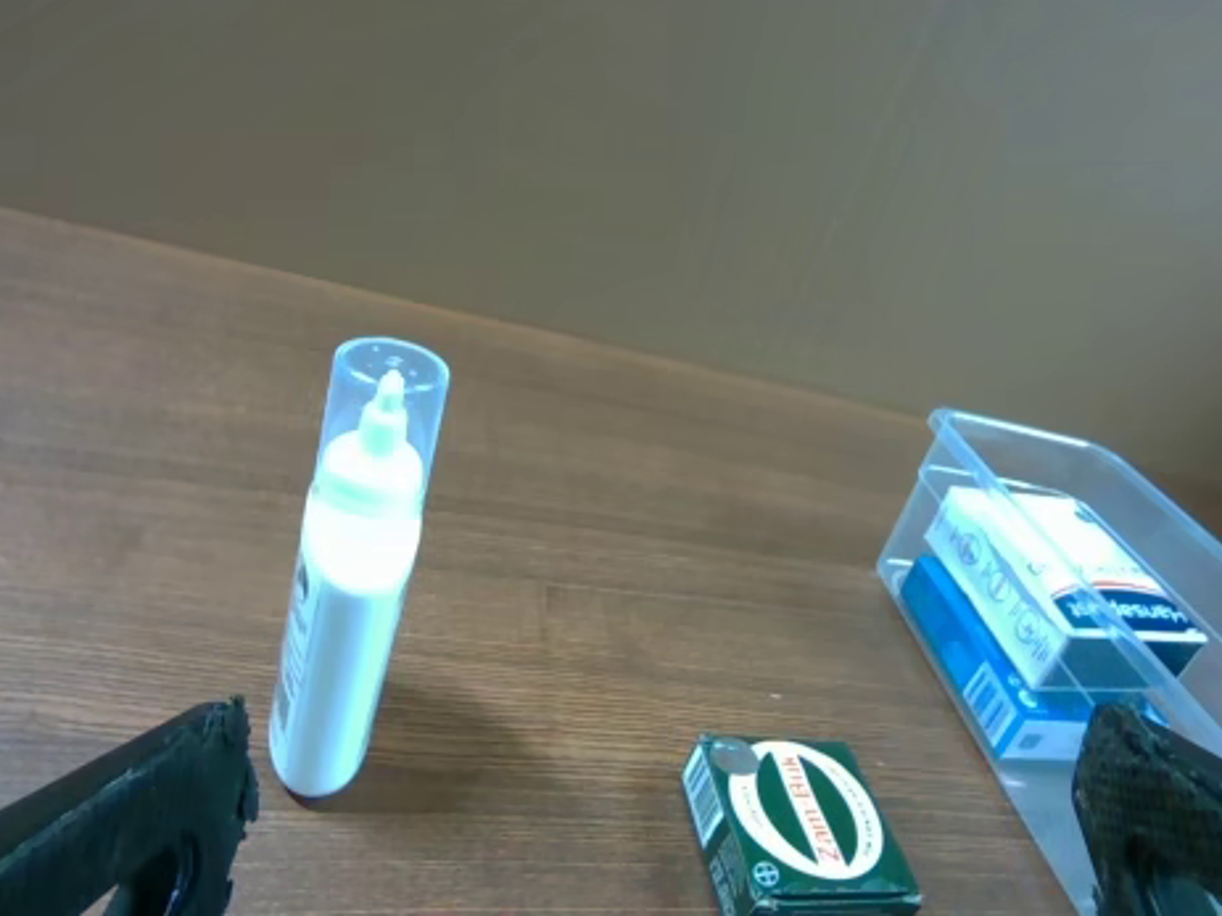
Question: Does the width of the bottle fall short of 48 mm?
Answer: yes

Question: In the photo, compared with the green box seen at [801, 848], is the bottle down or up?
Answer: up

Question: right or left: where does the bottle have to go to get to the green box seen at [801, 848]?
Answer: right

